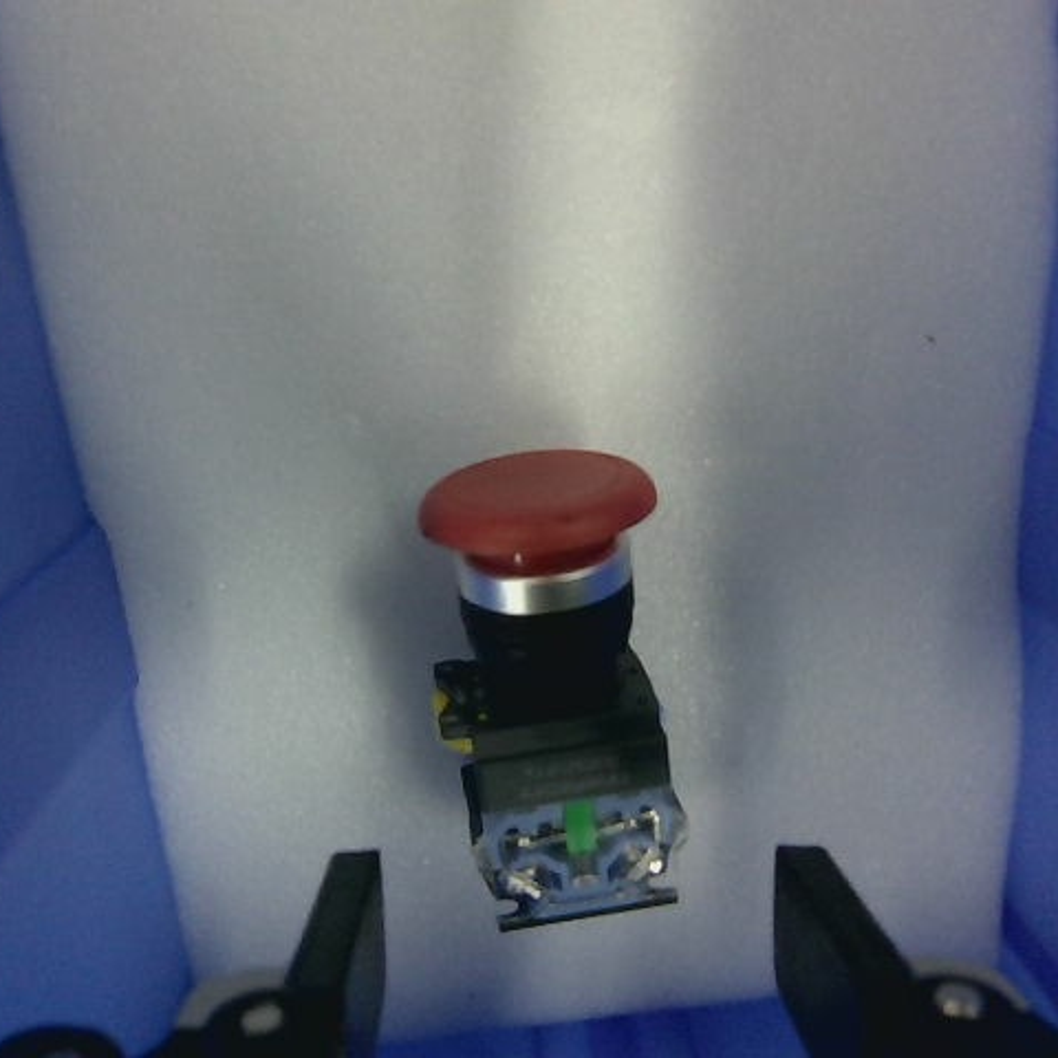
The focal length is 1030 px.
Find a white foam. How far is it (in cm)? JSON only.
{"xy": [360, 247], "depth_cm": 17.5}
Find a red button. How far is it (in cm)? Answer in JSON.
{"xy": [527, 512], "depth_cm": 16.2}
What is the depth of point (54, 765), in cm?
16.3
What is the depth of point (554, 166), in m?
0.172
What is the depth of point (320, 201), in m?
0.172
